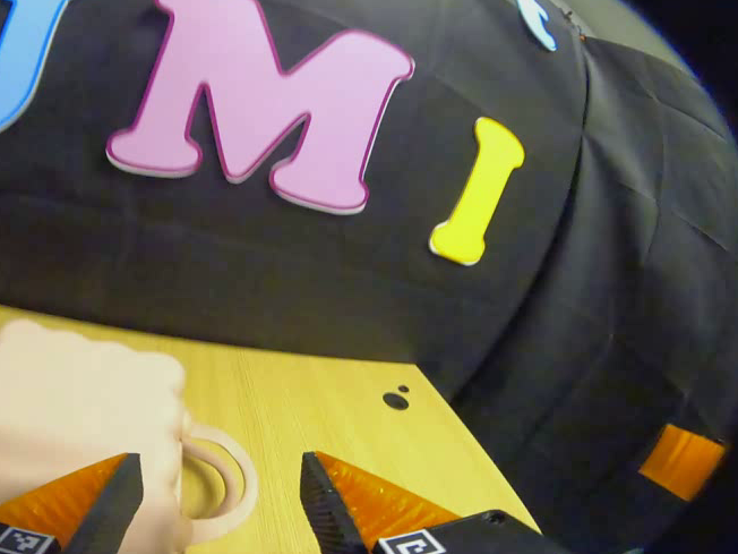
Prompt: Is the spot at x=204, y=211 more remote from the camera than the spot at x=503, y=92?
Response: No

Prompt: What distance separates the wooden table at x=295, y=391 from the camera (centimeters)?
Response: 56.5

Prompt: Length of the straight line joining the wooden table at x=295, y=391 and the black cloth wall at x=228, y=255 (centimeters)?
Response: 27.2

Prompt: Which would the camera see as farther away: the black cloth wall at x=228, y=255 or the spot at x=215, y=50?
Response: black cloth wall at x=228, y=255

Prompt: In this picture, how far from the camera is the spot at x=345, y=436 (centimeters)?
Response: 51.8

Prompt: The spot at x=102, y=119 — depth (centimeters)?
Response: 31.2

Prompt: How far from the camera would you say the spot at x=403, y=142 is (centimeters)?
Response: 52.1

